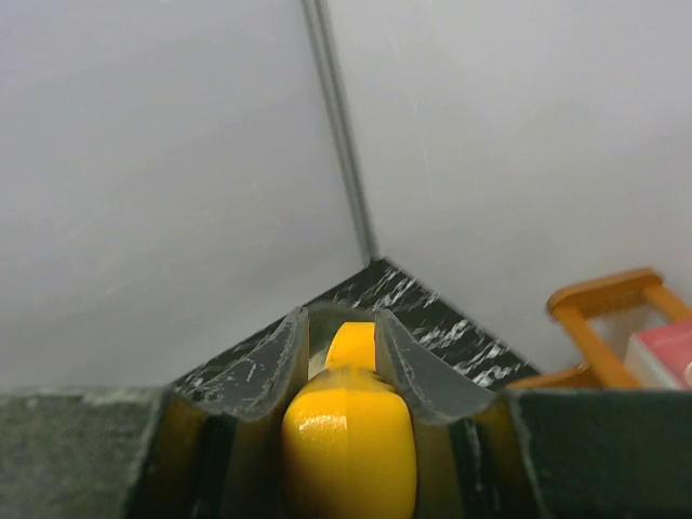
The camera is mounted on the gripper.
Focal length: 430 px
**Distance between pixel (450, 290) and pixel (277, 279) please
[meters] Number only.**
0.356

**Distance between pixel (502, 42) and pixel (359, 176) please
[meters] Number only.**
0.456

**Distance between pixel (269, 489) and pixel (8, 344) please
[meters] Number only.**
0.809

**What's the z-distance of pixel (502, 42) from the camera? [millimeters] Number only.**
433

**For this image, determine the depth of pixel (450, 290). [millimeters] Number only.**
794

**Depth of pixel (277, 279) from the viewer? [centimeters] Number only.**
89.5

